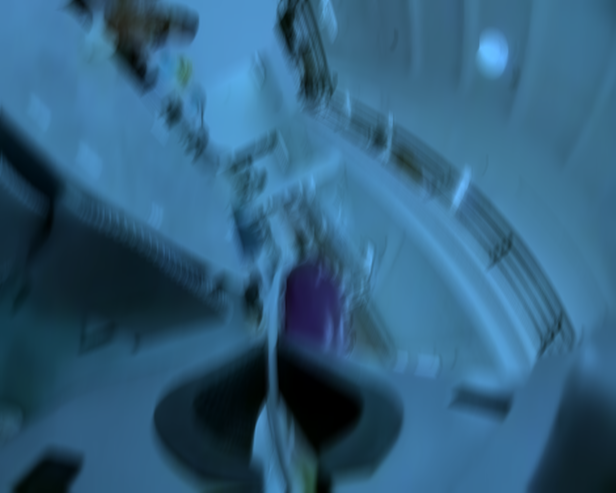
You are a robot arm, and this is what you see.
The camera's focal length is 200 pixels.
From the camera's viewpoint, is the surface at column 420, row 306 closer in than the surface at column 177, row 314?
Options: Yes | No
No

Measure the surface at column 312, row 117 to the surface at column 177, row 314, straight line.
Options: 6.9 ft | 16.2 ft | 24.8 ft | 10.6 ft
16.2 ft

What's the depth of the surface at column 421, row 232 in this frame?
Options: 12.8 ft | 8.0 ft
8.0 ft

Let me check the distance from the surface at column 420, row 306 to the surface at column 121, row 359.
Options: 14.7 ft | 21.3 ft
14.7 ft

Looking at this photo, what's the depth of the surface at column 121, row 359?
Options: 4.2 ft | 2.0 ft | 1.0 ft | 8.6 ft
2.0 ft

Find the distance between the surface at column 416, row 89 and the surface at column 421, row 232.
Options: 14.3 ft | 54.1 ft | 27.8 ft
14.3 ft

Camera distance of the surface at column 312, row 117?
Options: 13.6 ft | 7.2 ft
13.6 ft

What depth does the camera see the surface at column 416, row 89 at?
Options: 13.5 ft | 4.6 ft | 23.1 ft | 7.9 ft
13.5 ft

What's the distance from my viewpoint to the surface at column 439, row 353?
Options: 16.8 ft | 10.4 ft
10.4 ft

